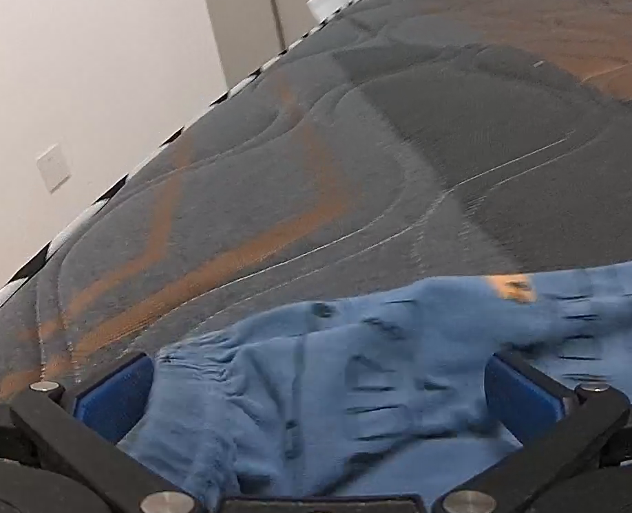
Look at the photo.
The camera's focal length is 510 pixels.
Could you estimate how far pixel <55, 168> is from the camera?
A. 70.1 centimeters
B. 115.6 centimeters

B

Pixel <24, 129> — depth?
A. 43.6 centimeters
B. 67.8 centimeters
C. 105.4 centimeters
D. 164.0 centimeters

C

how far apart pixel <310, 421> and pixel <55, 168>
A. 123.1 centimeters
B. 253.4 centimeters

A

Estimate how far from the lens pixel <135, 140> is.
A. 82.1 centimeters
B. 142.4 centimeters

B

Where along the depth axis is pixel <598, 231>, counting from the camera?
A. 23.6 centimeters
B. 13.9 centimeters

A

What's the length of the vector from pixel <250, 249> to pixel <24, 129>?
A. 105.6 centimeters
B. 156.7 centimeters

A

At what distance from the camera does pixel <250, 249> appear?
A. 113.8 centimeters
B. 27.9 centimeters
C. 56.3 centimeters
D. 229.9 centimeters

B

